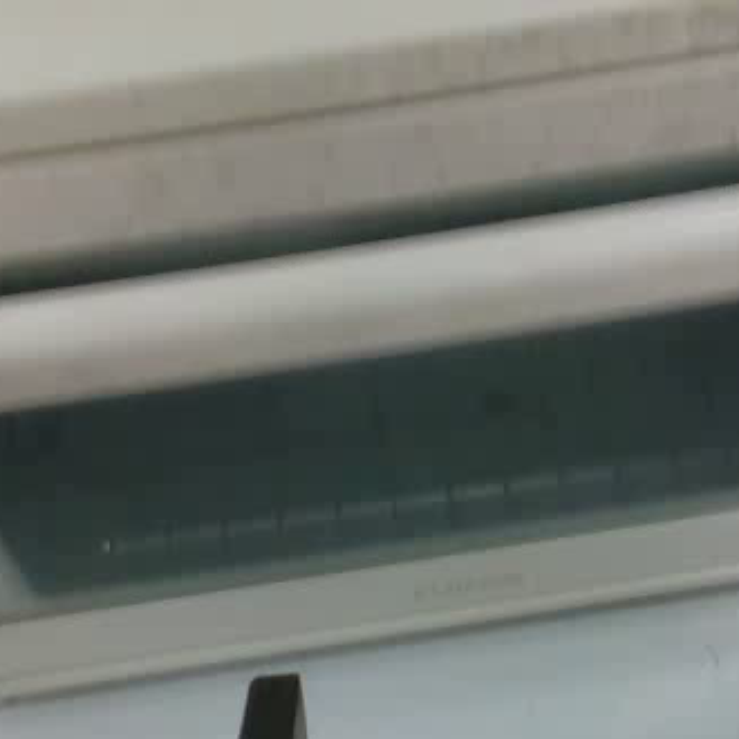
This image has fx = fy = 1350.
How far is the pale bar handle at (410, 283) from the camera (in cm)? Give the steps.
Physical size ≈ 2.3 cm
Opposite edges: (404, 242), (420, 346)
Size in the image = √((420 − 404)² + (346 − 242)²) = 105 px
Depth = focal length × physical size ÷ size in the image = 1350 × 2.3 ÷ 105 = 29.6 cm
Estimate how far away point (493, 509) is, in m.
0.57
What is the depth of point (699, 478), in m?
0.54
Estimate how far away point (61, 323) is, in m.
0.29
